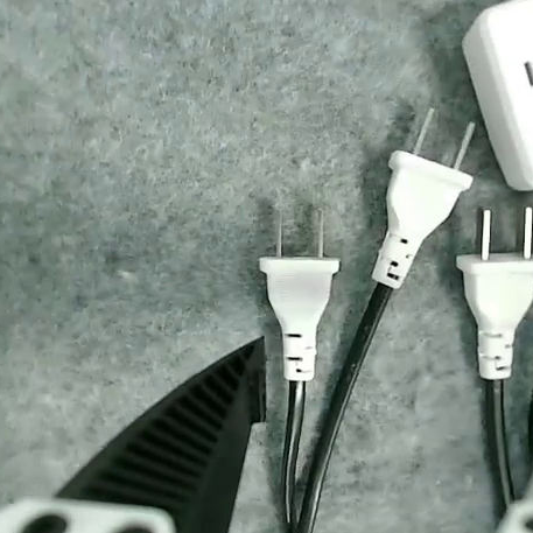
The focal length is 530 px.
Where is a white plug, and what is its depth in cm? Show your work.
Position in the image: (425, 189)
Opposite edges: (391, 179), (446, 217)
Apparent size = √((446 - 391)² + (217 - 179)²) = 67 px
Real size ≈ 1.9 cm
Distance from the camera = focal length · real size / apparent size = 530 · 1.9 / 67 = 15.0 cm
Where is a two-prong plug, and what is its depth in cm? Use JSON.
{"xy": [499, 279], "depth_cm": 15.2}
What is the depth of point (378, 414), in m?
0.17
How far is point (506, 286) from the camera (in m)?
0.15
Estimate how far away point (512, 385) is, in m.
0.17
